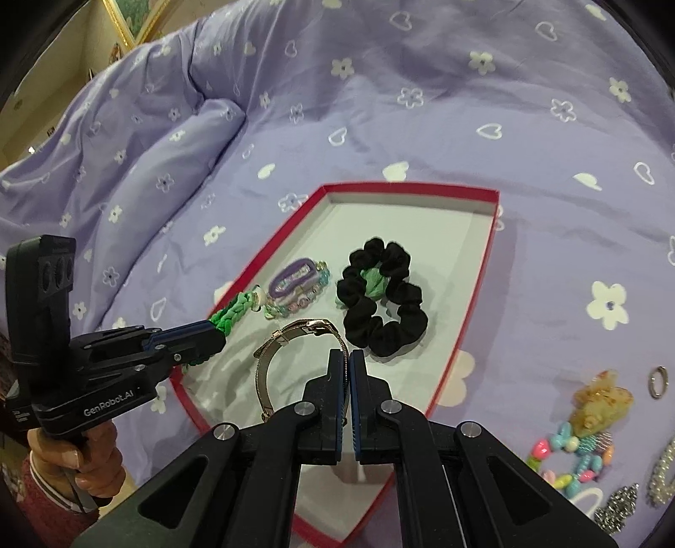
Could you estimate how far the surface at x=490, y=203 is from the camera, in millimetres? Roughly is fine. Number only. 201
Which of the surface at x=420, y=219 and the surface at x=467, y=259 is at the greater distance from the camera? surface at x=420, y=219
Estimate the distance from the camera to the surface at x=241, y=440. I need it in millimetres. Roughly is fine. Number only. 65
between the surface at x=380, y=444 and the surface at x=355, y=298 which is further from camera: surface at x=355, y=298
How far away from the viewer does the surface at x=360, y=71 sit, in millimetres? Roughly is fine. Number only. 330
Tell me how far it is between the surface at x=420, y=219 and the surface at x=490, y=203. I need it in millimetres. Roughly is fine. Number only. 72
